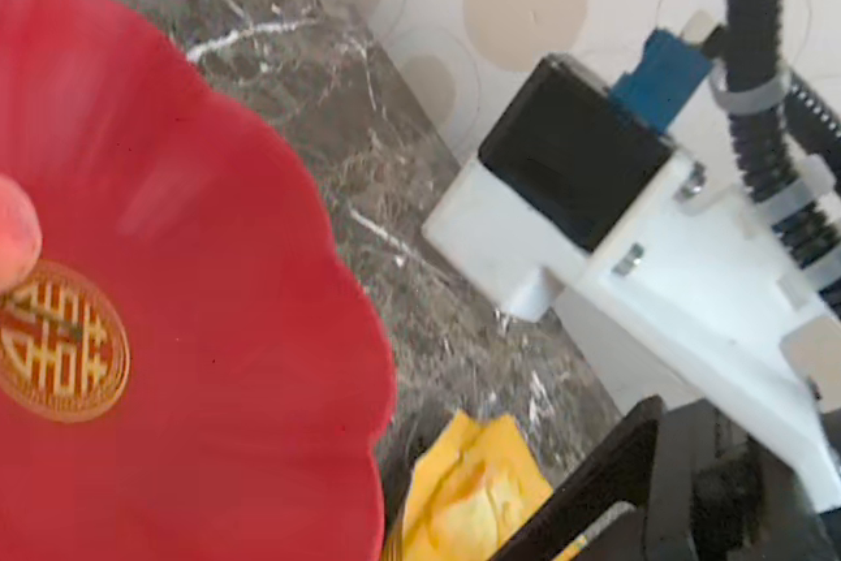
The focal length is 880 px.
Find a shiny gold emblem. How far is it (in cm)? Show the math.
Position in the image: (57, 350)
Edges: (3, 389), (113, 307)
Size in the image = sqrt((113 - 3)^2 + (389 - 307)^2) = 137 px
Actual size ≈ 5.3 cm
Distance from the camera = focal length * actual size / size in the image = 880 * 5.3 / 137 = 34.0 cm
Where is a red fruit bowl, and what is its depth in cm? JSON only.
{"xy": [100, 448], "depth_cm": 30.8}
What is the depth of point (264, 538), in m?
0.30
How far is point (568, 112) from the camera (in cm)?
17.4
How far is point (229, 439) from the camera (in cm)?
34.3
